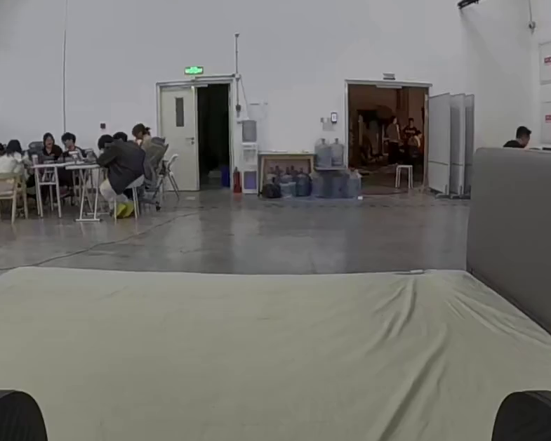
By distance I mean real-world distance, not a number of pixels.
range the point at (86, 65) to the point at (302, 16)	3.99 metres
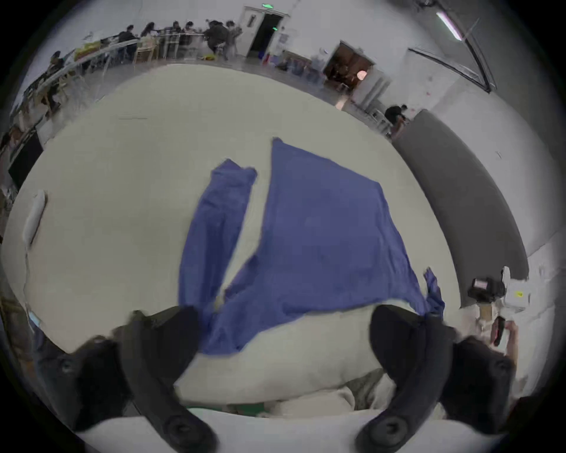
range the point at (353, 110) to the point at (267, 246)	5.58 metres
